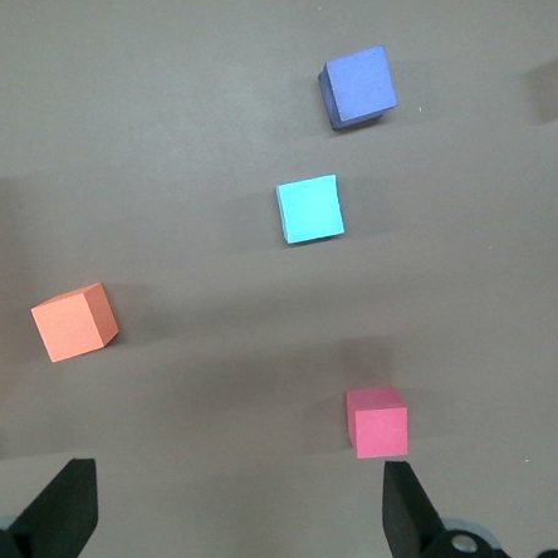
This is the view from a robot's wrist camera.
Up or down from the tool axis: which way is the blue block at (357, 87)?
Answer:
up
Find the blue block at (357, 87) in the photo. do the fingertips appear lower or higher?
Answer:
Lower.
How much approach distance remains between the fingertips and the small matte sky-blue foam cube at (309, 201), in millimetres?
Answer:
344
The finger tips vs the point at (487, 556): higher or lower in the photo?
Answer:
Higher.
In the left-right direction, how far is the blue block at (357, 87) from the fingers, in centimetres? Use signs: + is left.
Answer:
-9.2
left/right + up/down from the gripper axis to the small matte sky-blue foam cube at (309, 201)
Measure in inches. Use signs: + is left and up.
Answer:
-1.9, 4.7
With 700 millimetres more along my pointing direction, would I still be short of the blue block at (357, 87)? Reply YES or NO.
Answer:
NO.
